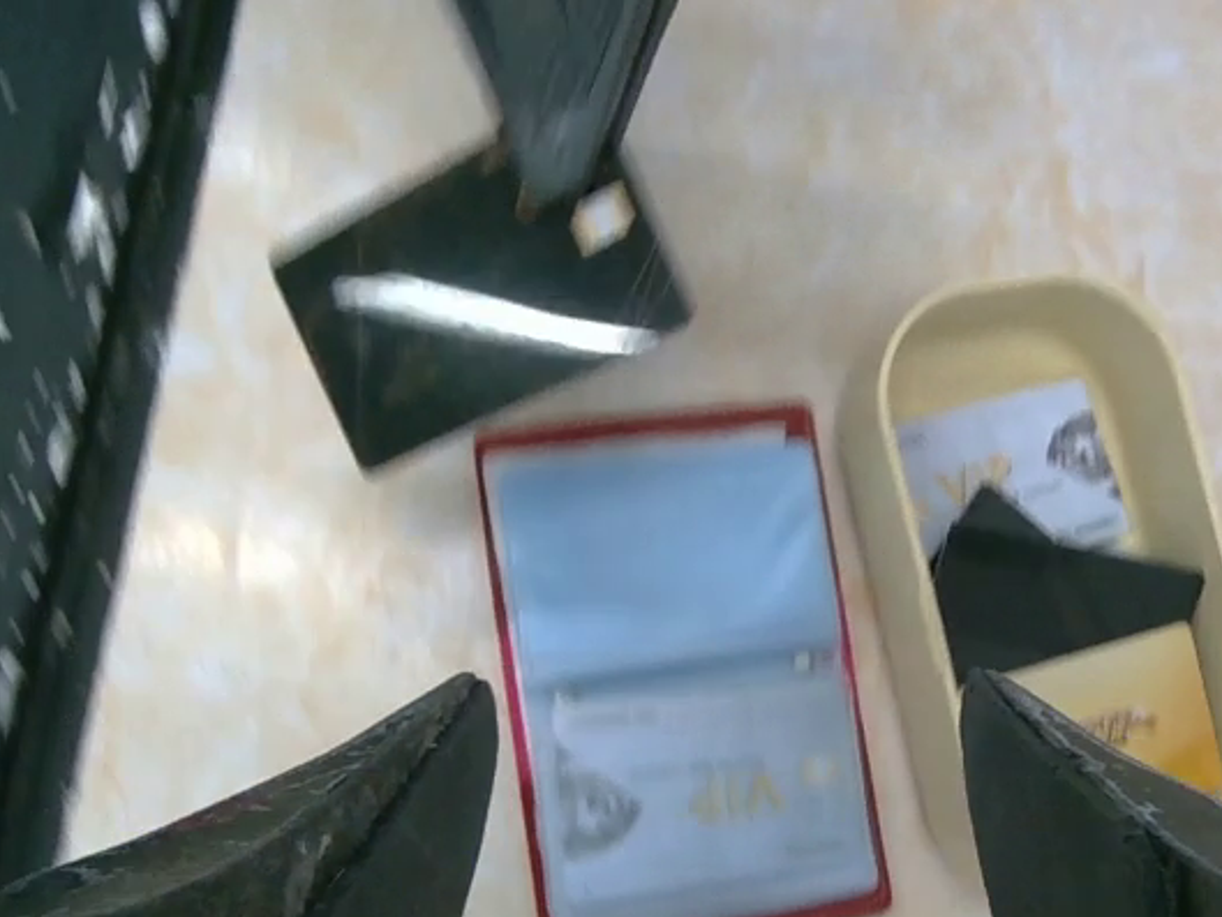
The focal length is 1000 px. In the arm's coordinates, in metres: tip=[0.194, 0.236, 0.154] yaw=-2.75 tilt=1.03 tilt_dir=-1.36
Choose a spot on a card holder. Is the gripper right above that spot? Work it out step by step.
Card holder: pixel (677, 671)
Spot straight below the gripper: (595, 697)
Gap right in the image ≈ 0.023 m
Gap up in the image ≈ 0.008 m
Image right, in the arm's axes = (cos(yaw), sin(yaw)) = (cos(-2.75), sin(-2.75)) = (-0.924, -0.382)
Image up, in the arm's axes = (-sin(yaw), cos(yaw)) = (0.382, -0.924)
Move = gap right × image right + gap up × image up = 0.023 × (-0.924, -0.382) + 0.008 × (0.382, -0.924) = (-0.018, -0.016) m
New position = tip + move = (0.194, 0.236) + (-0.018, -0.016) = (0.176, 0.220) m
Length of the move = √((-0.018)² + (-0.016)²) = 0.024 m
Lined up (within 0.02 m)? 0.024 ≥ 0.02, so no
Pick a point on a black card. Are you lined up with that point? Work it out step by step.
Black card: pixel (477, 289)
Spot straight below the gripper: (595, 697)
Gap right in the image ≈ -0.038 m
Gap up in the image ≈ 0.087 m
Image right, in the arm's axes = (cos(yaw), sin(yaw)) = (cos(-2.75), sin(-2.75)) = (-0.924, -0.382)
Image up, in the arm's axes = (-sin(yaw), cos(yaw)) = (0.382, -0.924)
Move = gap right × image right + gap up × image up = -0.038 × (-0.924, -0.382) + 0.087 × (0.382, -0.924) = (0.068, -0.066) m
New position = tip + move = (0.194, 0.236) + (0.068, -0.066) = (0.262, 0.170) m
Length of the move = √(0.068² + (-0.066)²) = 0.095 m
Lined up (within 0.02 m)? 0.095 ≥ 0.02, so no
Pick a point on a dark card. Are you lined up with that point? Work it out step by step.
Dark card: pixel (1056, 597)
Spot straight below the gripper: (595, 697)
Gap right in the image ≈ 0.136 m
Gap up in the image ≈ 0.031 m
Image right, in the arm's axes = (cos(yaw), sin(yaw)) = (cos(-2.75), sin(-2.75)) = (-0.924, -0.382)
Image up, in the arm's axes = (-sin(yaw), cos(yaw)) = (0.382, -0.924)
Move = gap right × image right + gap up × image up = 0.136 × (-0.924, -0.382) + 0.031 × (0.382, -0.924) = (-0.114, -0.081) m
New position = tip + move = (0.194, 0.236) + (-0.114, -0.081) = (0.080, 0.155) m
Length of the move = √((-0.114)² + (-0.081)²) = 0.140 m
Lined up (within 0.02 m)? 0.140 ≥ 0.02, so no
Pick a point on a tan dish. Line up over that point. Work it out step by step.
Tan dish: pixel (869, 532)
Spot straight below the gripper: (595, 697)
Gap right in the image ≈ 0.081 m
Gap up in the image ≈ 0.051 m
Image right, in the arm's axes = (cos(yaw), sin(yaw)) = (cos(-2.75), sin(-2.75)) = (-0.924, -0.382)
Image up, in the arm's axes = (-sin(yaw), cos(yaw)) = (0.382, -0.924)
Move = gap right × image right + gap up × image up = 0.081 × (-0.924, -0.382) + 0.051 × (0.382, -0.924) = (-0.055, -0.078) m
New position = tip + move = (0.194, 0.236) + (-0.055, -0.078) = (0.139, 0.158) m
Length of the move = √((-0.055)² + (-0.078)²) = 0.095 m
Already lined up (within 0.02 m)? 0.095 ≥ 0.02, so no
